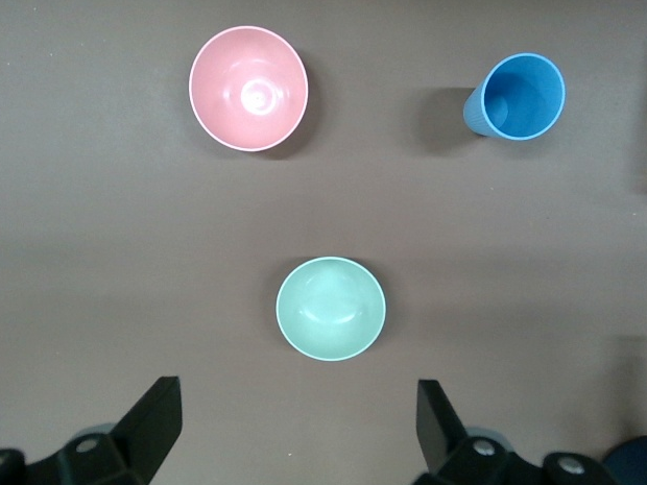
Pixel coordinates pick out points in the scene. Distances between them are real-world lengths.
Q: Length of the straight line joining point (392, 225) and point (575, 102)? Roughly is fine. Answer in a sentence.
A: Taking depth into account, point (392, 225) and point (575, 102) are 27 cm apart.
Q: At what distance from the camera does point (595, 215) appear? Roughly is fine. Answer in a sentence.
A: The distance from the camera to point (595, 215) is 52 cm.
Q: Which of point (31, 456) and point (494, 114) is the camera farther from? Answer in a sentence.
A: Ranking point (31, 456) and point (494, 114) by depth, the farther comes out as point (31, 456).
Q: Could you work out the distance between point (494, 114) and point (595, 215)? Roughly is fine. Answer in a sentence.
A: The vector from point (494, 114) to point (595, 215) has a length of 19 cm.
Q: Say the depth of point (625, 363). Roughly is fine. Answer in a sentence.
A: From the viewpoint of this photo, point (625, 363) is 55 cm away.
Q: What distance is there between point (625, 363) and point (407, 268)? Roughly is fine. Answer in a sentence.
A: The Euclidean distance from point (625, 363) to point (407, 268) measures 34 cm.
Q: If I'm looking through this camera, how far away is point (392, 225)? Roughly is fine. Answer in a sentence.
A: In camera coordinates, point (392, 225) has a depth of 53 cm.
